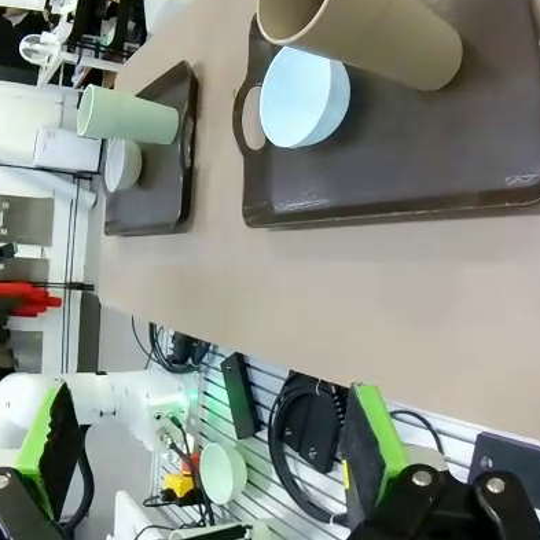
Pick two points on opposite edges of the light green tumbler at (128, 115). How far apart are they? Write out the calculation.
Physical size ≈ 7.1 cm
Endpoints: (125, 137), (132, 95)
Size in the image = sqrt((132 - 125)^2 + (137 - 95)^2) = 43 px
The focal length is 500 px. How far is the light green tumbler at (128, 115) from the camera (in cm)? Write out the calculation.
Depth = focal length * physical size / size in the image = 500 * 7.1 / 43 = 82.6 cm
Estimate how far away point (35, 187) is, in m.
4.287
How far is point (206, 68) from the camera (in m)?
0.753
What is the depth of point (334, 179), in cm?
49.0
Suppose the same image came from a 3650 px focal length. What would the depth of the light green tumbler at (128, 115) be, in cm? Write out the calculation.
Depth = focal length * physical size / size in the image = 3650 * 7.1 / 43 = 602.7 cm
